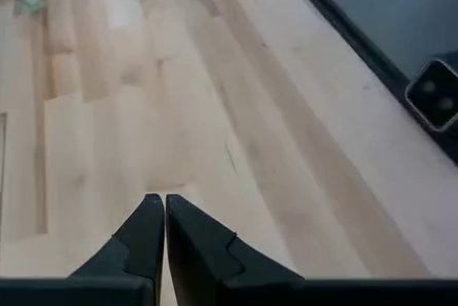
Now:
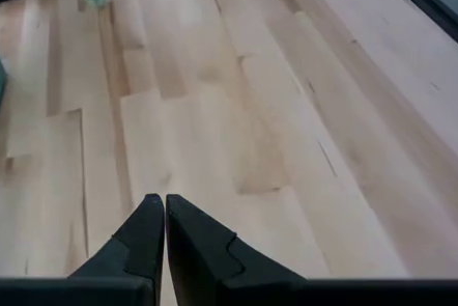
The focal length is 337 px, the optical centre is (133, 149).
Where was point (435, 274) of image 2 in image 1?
[313, 259]
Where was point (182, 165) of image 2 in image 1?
[97, 165]
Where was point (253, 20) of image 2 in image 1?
[175, 24]
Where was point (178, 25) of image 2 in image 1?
[106, 30]
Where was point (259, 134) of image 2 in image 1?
[171, 133]
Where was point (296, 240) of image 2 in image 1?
hidden
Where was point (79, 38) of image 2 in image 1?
[11, 43]
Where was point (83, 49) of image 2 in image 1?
[14, 54]
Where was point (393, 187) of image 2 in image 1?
[285, 180]
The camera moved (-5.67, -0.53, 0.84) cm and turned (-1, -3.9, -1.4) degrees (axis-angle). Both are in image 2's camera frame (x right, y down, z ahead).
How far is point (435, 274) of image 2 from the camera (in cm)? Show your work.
Same point in image 1: (313, 259)
Lens distortion: small
With the camera's turn undone = (313, 259) rotated by (1, 3.9, 1.4) degrees = (340, 262)
Parallax in x = 340 - 435 = -95 px
Pixels from centre = 340 - 133 = 207 px
Depth = (focal length * move right - pixels from centre * move ahead) / parallax = (337 * (-5.67) - 207 * 0.84) / (-95) = (-1910.79 - 173.88) / (-95) = -2084.67 / (-95) = 21.9 cm
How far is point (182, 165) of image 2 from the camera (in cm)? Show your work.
Same point in image 1: (97, 165)
Lens distortion: small
With the camera's turn undone = (97, 165) rotated by (1, 3.9, 1.4) degrees = (120, 158)
Parallax in x = 120 - 182 = -62 px
Pixels from centre = 120 - 133 = -13 px
Depth = (focal length * move right - pixels from centre * move ahead) / parallax = (337 * (-5.67) - (-13) * 0.84) / (-62) = (-1910.79 - (-10.92)) / (-62) = -1899.87 / (-62) = 30.6 cm
